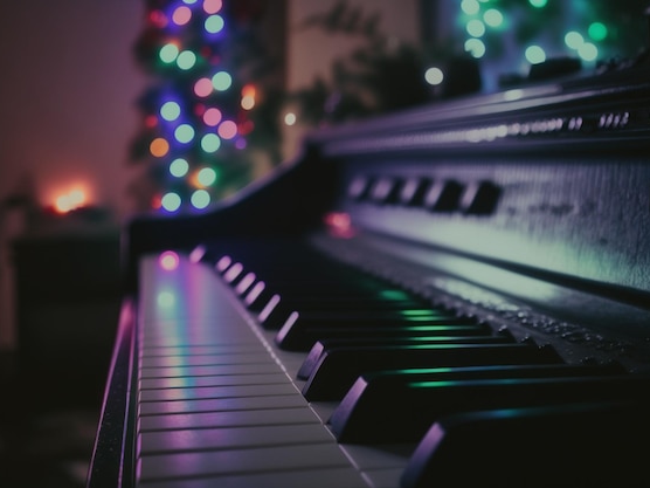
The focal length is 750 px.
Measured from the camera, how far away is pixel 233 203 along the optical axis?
2.15 m

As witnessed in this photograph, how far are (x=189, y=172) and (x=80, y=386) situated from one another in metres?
1.50

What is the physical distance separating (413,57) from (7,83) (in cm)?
280

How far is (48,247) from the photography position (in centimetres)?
384

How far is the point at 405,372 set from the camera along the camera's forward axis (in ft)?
2.26

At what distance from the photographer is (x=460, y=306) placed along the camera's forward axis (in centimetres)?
112

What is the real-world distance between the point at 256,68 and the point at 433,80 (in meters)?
2.93

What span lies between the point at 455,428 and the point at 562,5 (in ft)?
7.15

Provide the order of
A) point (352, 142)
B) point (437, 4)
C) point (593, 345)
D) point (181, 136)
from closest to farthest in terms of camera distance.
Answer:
1. point (593, 345)
2. point (352, 142)
3. point (437, 4)
4. point (181, 136)

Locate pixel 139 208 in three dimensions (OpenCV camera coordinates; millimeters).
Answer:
(-1230, -233, 4937)

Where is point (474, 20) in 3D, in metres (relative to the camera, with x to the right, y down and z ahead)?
(0.57, -0.86, 2.88)

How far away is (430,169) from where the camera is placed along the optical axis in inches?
63.7

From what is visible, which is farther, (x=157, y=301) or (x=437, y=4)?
(x=437, y=4)

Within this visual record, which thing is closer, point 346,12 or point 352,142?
point 352,142

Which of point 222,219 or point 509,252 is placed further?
point 222,219

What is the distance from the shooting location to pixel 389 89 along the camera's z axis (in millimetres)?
2938

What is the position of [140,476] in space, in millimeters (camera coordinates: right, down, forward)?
(-143, 181, 579)

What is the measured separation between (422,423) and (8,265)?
4.67 meters

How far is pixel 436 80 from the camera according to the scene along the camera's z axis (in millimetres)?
2052

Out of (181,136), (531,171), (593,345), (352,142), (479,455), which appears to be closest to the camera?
(479,455)

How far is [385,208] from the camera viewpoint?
70.2 inches

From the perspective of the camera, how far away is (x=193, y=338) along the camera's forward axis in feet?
3.60

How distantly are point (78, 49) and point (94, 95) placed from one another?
30 cm
